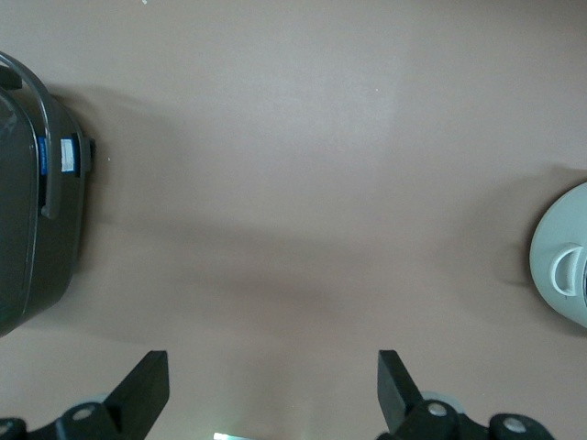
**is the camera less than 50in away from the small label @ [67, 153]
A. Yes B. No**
A

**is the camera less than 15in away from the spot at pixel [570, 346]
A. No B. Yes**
A

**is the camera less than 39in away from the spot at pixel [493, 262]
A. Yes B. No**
A

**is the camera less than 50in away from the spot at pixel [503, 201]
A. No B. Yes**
B

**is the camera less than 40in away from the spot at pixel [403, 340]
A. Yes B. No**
A

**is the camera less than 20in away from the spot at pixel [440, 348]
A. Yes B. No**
B

